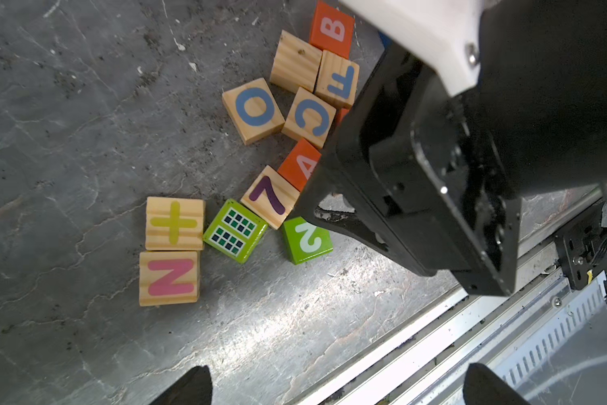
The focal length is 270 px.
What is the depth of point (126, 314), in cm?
16.4
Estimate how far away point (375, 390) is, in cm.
22.5
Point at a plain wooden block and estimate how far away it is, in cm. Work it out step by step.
Position in the image: (297, 57)
Opposite edges: (274, 57), (318, 69)
Size in pixels = √((318 - 274)² + (69 - 57)²) = 46 px
True size ≈ 3.0 cm
Depth = focal length × true size / size in pixels = 270 × 3.0 / 46 = 17.6 cm
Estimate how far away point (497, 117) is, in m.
0.072
